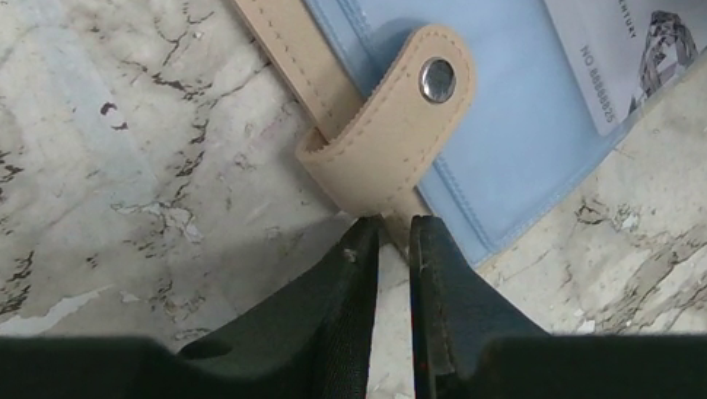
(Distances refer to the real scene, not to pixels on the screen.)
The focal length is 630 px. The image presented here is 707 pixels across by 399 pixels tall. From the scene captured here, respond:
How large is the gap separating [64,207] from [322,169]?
0.162ft

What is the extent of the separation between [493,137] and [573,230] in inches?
2.08

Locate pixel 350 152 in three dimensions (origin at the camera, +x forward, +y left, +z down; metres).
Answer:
(0.128, 0.000, -0.010)

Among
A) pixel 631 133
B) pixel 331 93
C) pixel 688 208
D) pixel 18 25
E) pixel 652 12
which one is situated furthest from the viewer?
pixel 688 208

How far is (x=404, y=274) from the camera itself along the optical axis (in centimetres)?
16.4

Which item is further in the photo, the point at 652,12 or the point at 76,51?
the point at 652,12

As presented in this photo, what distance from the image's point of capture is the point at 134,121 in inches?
5.01

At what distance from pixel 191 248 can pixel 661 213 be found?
0.149 m

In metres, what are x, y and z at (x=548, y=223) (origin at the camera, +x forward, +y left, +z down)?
(0.181, -0.057, 0.007)

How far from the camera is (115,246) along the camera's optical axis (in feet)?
0.438

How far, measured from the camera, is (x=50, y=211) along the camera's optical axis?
12.6 centimetres

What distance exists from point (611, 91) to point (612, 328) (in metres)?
0.087

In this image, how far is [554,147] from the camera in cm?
16.2

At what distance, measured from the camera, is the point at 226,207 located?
0.460ft

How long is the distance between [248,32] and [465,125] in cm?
5.4

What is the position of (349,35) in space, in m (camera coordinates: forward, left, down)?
(0.131, 0.001, -0.034)

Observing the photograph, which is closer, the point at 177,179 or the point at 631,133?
the point at 177,179

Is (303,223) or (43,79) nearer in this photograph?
(43,79)

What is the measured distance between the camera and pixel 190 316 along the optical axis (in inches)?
5.69

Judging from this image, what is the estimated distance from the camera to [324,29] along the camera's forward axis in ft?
0.425

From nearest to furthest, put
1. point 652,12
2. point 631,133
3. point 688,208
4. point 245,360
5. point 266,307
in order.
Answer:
point 245,360, point 266,307, point 652,12, point 631,133, point 688,208

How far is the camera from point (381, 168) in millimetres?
132
